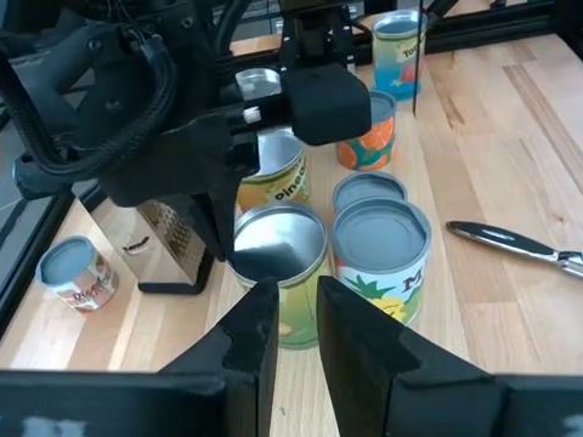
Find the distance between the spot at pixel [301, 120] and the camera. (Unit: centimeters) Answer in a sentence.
The depth of the spot at pixel [301, 120] is 18.6 centimeters.
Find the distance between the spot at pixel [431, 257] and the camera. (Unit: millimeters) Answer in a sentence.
In this image, the depth of the spot at pixel [431, 257] is roughly 343 millimeters.
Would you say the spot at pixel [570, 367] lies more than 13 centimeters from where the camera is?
yes
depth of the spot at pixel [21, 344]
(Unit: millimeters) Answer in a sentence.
From the lens, the spot at pixel [21, 344] is about 401 millimeters away.
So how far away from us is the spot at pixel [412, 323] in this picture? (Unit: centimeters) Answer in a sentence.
Measured from the camera, the spot at pixel [412, 323] is 30.8 centimeters away.
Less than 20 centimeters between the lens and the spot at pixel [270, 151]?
no
